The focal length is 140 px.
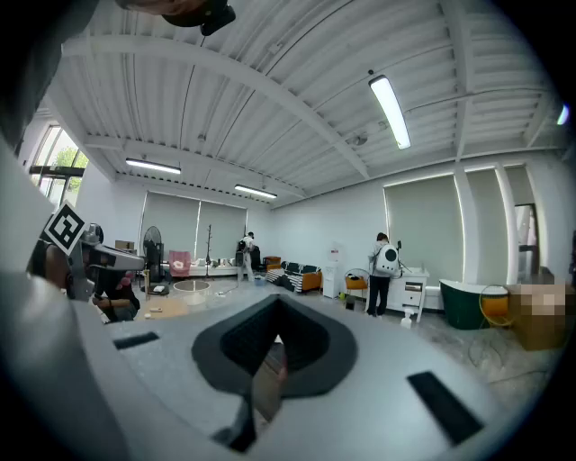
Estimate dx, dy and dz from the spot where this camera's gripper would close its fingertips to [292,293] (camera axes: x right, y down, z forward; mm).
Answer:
(285, 1509, 3004)

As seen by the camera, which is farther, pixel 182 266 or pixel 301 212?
pixel 301 212

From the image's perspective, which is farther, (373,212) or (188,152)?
(373,212)

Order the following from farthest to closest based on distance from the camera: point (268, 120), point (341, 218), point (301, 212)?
point (301, 212), point (341, 218), point (268, 120)

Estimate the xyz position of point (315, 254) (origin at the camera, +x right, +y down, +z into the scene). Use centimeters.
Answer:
(95.7, 67.6, 362.9)

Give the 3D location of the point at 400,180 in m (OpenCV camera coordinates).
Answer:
(2.458, -1.017, 2.169)

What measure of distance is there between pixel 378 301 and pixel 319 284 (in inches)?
62.32

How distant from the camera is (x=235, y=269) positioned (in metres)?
4.386

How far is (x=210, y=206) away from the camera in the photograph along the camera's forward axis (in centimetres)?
411.1

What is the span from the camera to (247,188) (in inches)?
119.74

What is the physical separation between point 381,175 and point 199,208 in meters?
4.929

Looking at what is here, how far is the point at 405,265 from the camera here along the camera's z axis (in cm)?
201.5

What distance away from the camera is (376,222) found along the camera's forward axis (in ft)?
8.212

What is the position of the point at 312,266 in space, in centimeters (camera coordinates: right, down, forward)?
(88.1, 102.1, 359.3)

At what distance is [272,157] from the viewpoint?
2.383 m

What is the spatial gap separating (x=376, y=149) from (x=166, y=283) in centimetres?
543.1

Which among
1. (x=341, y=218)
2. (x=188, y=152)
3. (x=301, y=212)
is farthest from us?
(x=301, y=212)

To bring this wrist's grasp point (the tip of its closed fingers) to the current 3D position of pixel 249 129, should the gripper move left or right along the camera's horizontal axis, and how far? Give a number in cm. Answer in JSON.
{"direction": "left", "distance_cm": 44.0}

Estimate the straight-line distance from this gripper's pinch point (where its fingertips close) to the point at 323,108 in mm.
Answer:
2046

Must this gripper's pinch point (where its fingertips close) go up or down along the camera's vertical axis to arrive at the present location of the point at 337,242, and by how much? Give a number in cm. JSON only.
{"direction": "down", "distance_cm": 26.1}

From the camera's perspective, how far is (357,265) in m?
2.694

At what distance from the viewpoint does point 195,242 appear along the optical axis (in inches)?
149.02

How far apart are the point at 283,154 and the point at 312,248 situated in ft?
8.262

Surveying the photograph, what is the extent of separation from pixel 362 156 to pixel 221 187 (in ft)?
12.217

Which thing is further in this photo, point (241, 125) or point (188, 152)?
point (188, 152)

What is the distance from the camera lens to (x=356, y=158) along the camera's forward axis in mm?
2095

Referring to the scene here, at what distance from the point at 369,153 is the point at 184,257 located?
5.045 meters
